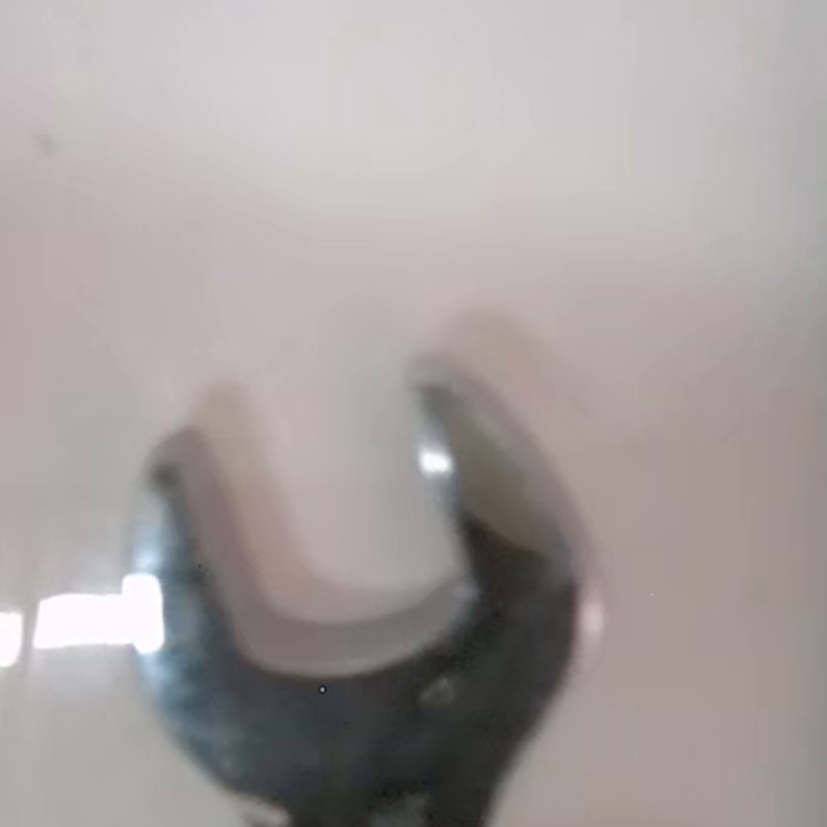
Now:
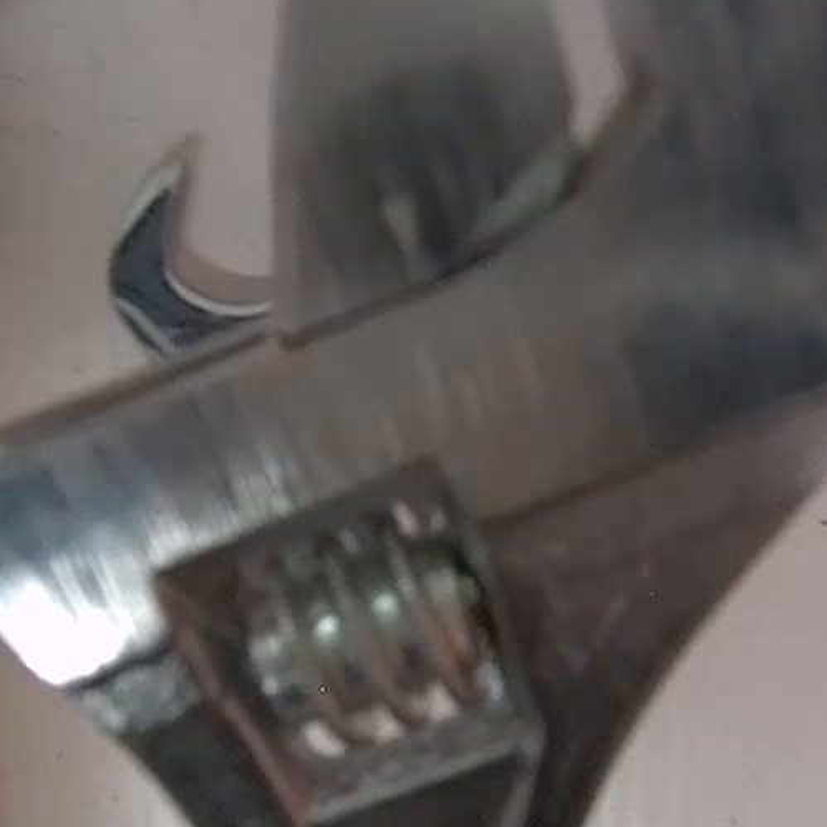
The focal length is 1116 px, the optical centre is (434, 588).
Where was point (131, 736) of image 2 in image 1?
moved
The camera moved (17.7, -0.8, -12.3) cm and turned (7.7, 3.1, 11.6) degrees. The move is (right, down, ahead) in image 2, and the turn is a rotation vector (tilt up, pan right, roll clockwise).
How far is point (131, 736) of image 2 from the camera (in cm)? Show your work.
Match in image 1: it moved, so can't triangulate
Depth ≈ 6.7 cm
